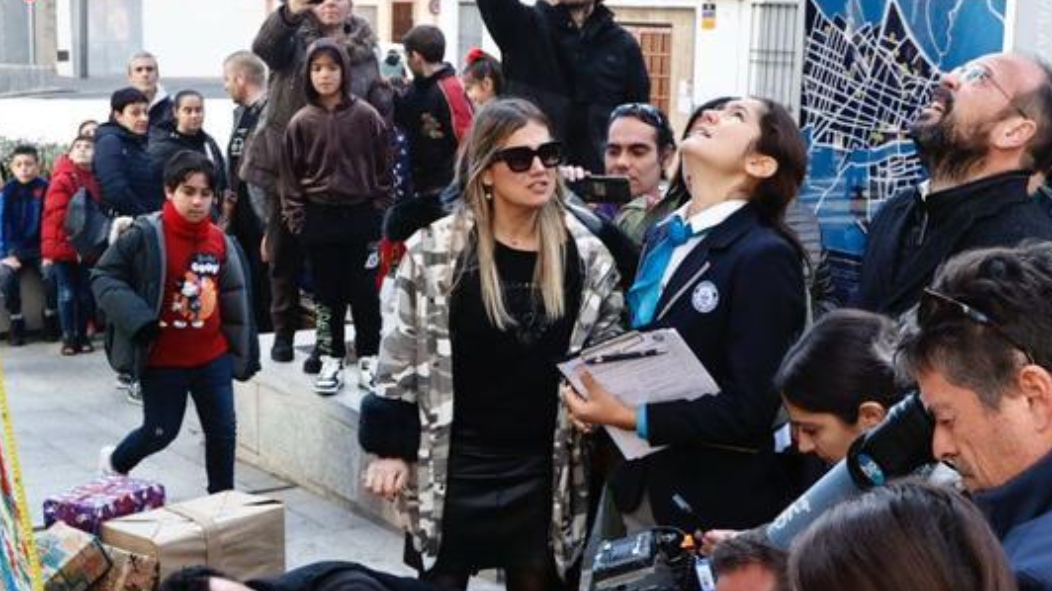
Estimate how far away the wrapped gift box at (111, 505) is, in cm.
520.1
